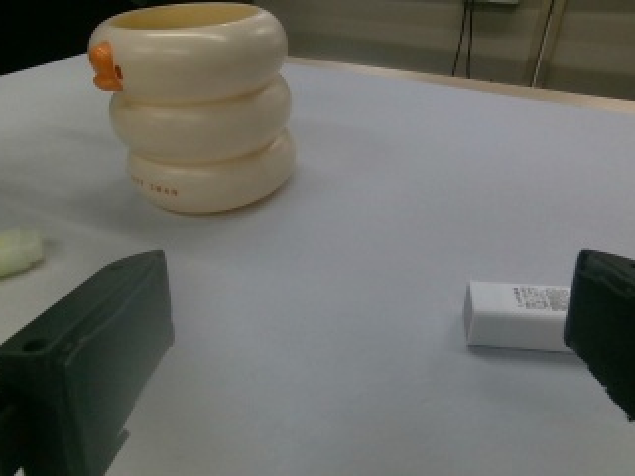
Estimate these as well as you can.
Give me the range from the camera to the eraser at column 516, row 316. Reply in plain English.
Looks like 6.1 inches.

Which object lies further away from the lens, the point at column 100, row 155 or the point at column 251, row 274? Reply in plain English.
It's the point at column 100, row 155.

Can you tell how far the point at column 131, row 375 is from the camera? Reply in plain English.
I'd say 2.9 inches.

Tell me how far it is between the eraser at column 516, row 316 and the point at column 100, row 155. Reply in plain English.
Roughly 11.8 inches.

